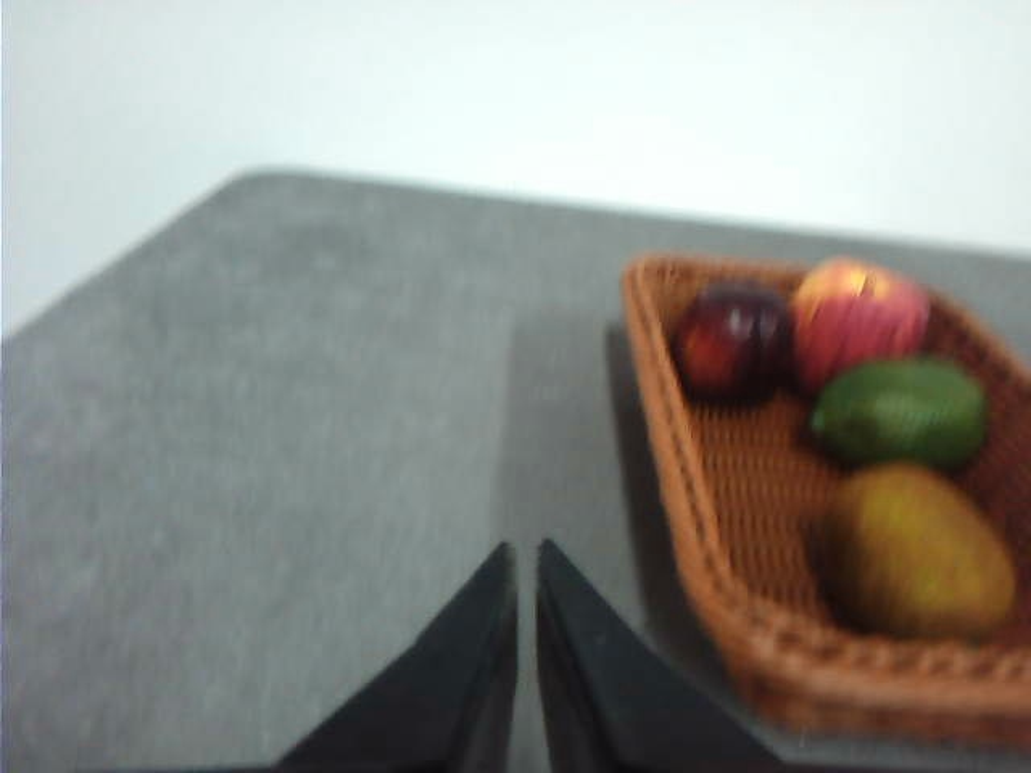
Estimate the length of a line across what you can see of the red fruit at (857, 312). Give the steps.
Actual size ≈ 7.1 cm
Opposite edges: (795, 336), (920, 288)
Size in the image = √((920 − 795)² + (336 − 288)²) = 134 px
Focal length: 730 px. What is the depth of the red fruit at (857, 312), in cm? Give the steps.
Depth = focal length × actual size ÷ size in the image = 730 × 7.1 ÷ 134 = 38.7 cm
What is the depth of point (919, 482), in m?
0.270
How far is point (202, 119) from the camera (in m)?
0.672
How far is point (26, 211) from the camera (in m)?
0.718
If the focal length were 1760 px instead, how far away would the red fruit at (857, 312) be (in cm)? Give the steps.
Depth = focal length × actual size ÷ size in the image = 1760 × 7.1 ÷ 134 = 93.3 cm
